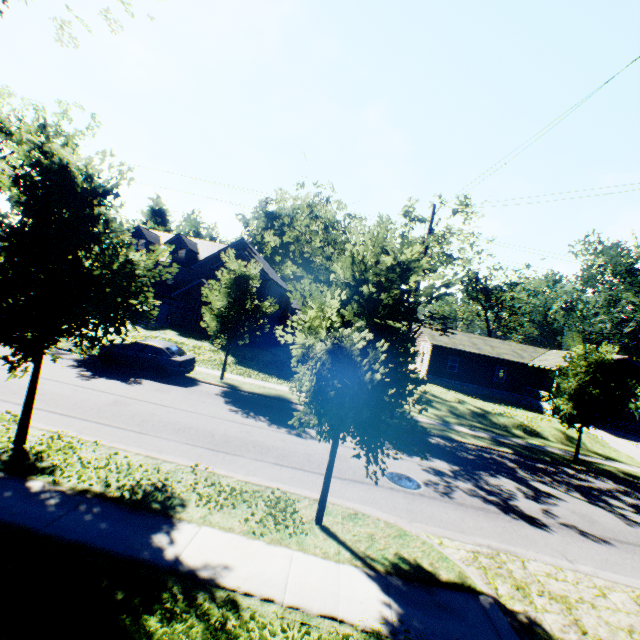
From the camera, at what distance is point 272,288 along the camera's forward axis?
109 feet

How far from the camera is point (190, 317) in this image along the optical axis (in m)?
33.9

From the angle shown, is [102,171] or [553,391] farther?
[553,391]

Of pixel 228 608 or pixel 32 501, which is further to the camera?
pixel 32 501

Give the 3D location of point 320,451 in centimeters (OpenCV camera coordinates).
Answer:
(2, 454, 1104)

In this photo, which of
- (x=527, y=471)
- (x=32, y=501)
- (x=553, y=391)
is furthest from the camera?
(x=553, y=391)

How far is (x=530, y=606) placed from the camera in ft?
18.8

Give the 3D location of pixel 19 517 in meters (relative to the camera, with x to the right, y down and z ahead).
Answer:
(-4.94, 3.25, 5.26)

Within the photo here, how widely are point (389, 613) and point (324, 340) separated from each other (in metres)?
4.34

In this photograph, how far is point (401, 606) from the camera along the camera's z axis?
5086 mm

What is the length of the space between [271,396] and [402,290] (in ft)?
40.4

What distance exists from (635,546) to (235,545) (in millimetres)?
11077

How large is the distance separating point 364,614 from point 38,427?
8914 mm

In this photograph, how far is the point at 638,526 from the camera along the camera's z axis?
10359 millimetres

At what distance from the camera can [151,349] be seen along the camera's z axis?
53.9ft

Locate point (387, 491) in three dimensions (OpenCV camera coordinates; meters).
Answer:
(1.92, 4.87, 9.09)

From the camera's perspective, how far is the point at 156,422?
10.6 meters

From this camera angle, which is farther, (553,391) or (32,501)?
(553,391)

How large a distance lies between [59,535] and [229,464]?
4099 mm

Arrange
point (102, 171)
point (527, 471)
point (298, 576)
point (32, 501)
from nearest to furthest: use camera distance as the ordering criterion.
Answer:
point (298, 576) < point (32, 501) < point (102, 171) < point (527, 471)

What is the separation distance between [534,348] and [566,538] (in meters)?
35.3

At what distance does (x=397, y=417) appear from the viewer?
18219mm

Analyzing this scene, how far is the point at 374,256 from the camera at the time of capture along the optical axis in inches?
283
